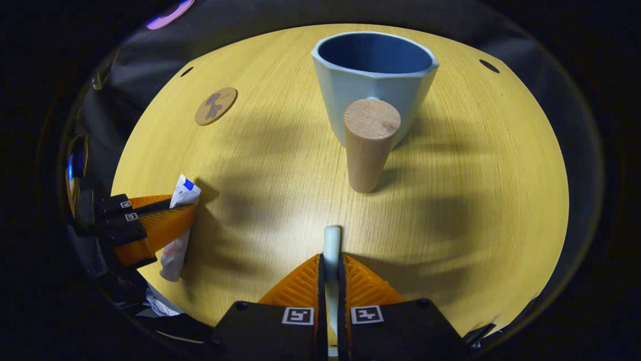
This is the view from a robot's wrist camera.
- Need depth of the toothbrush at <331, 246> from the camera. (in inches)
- Approximately 5.3 in.
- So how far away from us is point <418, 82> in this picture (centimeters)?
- Estimated at 7.2 cm.
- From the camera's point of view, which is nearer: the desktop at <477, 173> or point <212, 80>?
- That would be the desktop at <477, 173>.
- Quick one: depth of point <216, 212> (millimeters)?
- Depth: 171 mm.
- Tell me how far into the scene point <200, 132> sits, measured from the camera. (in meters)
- The camera is 0.216 m from point <200, 132>.
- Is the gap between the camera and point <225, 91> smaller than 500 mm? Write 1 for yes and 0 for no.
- 1
